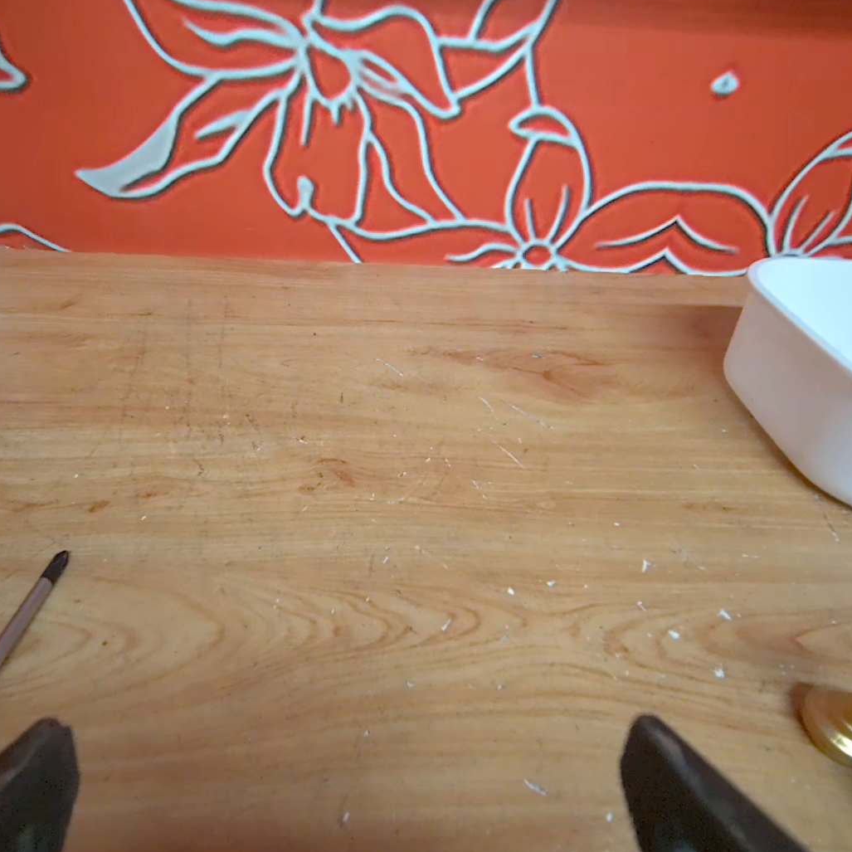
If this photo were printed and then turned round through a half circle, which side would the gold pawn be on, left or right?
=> Left.
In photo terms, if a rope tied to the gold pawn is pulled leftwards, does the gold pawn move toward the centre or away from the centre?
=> Toward the centre.
